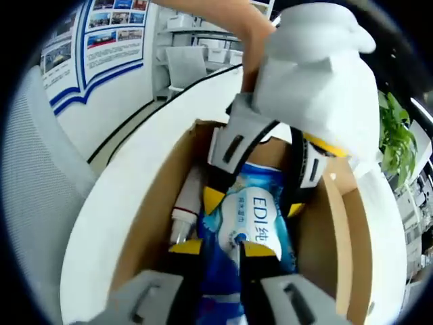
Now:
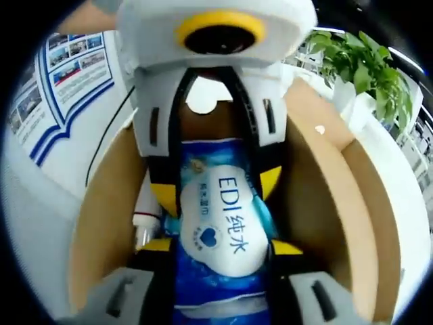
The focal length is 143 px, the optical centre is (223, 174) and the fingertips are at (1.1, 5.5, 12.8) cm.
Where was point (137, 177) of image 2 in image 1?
[183, 174]
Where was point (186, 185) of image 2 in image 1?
[228, 195]
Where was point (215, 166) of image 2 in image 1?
[252, 186]
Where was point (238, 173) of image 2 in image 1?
[268, 196]
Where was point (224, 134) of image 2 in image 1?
[269, 163]
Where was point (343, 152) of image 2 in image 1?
[343, 197]
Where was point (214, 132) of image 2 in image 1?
[262, 159]
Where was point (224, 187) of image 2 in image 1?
[257, 205]
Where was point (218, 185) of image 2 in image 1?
[252, 201]
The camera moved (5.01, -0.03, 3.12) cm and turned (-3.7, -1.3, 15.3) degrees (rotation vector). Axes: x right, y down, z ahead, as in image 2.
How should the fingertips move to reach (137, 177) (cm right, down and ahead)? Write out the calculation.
Match in image 1: (183, 174)
Lens distortion: too large to triangulate
Depth by eye ≈ 13.5 cm
Right of the camera ≈ -9.3 cm
Down from the camera ≈ 0.3 cm
Offset = (right, down, depth) - fingertips = (-9.3, 0.3, 13.5) - (1.1, 5.5, 12.8) = (-10.4, -5.2, 0.7) cm
Between the fingers? no
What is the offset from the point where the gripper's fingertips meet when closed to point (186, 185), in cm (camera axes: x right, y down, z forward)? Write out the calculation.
Match in image 1: (228, 195)
Lens distortion: small
Without the rotation = (228, 195) rotated by (3.7, 1.3, -15.3) degrees = (235, 183)
Parallax in x = 235 - 186 = 49 px
Pixels from centre = 235 - 223 = 12 px
Depth = (focal length * move right - pixels from centre * move ahead) / parallax = (143 * 5.01 - 12 * 3.12) / 49 = (716.43 - 37.44) / 49 = 678.99 / 49 = 13.9 cm
Right of the camera = (x - centre x) * depth / focal length = (186 - 223) * 13.9 / 143 = -3.6 cm
Down from the camera = (y - centre y) * depth / focal length = (185 - 174) * 13.9 / 143 = 1.1 cm
Offset = (right, down, depth) - fingertips = (-3.6, 1.1, 13.9) - (1.1, 5.5, 12.8) = (-4.7, -4.4, 1.1) cm
Between the fingers? no
